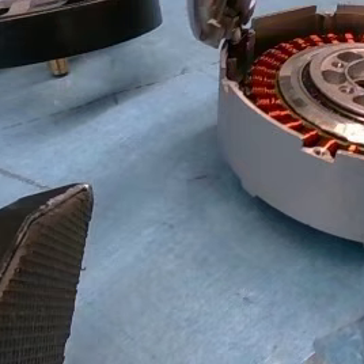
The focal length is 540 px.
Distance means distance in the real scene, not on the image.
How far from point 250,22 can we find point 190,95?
1.60 inches

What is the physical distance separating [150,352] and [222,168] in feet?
0.21

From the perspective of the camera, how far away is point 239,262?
0.439ft

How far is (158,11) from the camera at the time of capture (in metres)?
0.19

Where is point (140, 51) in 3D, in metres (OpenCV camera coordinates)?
(-0.017, -0.054, 0.220)

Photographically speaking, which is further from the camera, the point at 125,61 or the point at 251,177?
the point at 125,61

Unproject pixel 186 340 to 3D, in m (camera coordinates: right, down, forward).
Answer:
(0.001, 0.034, 0.118)

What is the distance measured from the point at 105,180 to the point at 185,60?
0.08 m

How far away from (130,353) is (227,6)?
0.09 meters

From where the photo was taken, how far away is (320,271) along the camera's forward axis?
13.2 cm

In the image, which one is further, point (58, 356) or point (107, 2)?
point (107, 2)

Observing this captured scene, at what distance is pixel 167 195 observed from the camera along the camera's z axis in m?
0.15

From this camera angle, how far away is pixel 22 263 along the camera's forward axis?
2.88 inches

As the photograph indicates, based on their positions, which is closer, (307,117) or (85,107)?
(307,117)

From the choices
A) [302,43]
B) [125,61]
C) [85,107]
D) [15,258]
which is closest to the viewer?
[15,258]

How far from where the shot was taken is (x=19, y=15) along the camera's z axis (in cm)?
15.9

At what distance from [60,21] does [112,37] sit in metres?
0.02

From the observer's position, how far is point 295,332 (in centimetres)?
11.8

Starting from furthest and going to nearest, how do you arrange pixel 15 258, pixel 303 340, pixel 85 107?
pixel 85 107 → pixel 303 340 → pixel 15 258

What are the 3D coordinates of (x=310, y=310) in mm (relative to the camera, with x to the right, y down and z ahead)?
(30, 30, 123)

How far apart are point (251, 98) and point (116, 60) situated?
0.09 meters

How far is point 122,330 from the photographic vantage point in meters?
0.12

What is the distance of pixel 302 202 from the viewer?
12.6cm
